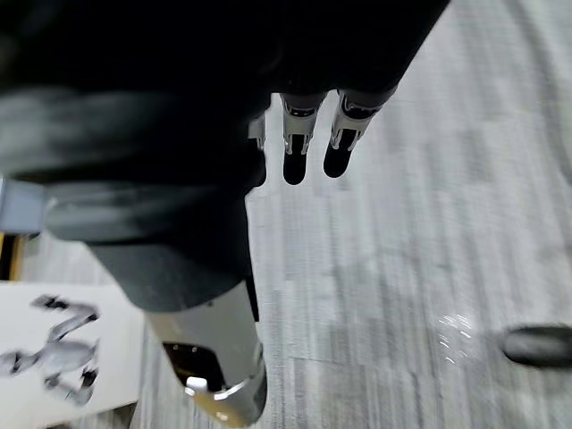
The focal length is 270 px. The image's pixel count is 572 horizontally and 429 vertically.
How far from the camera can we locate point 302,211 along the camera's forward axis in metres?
0.73

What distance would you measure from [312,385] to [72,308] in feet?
2.63

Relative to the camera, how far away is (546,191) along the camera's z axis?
483 millimetres

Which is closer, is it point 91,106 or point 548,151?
point 91,106

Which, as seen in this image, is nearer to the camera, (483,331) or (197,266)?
(197,266)

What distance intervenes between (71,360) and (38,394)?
0.11 metres

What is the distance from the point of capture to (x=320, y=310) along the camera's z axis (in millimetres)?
656

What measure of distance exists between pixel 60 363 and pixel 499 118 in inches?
52.42

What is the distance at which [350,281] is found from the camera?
625 millimetres

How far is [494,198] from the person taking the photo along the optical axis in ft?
1.71

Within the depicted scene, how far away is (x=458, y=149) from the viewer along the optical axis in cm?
56.4

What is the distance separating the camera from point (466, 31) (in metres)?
0.60

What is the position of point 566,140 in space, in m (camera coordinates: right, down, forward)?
(0.520, -0.151, 0.479)

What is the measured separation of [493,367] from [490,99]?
51.9 cm

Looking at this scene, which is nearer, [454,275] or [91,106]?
[91,106]

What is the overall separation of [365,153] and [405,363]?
0.47 m

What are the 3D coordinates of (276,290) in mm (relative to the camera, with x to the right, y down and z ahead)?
(-5, 178, 736)

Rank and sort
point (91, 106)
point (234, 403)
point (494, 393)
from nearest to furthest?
point (91, 106) < point (234, 403) < point (494, 393)

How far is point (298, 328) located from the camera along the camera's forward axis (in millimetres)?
683

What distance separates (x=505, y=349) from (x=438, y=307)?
120 mm

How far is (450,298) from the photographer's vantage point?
0.52 meters

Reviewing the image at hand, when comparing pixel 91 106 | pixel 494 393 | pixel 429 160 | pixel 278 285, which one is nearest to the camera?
pixel 91 106

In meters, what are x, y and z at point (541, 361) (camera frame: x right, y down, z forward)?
(0.444, 0.232, 0.448)
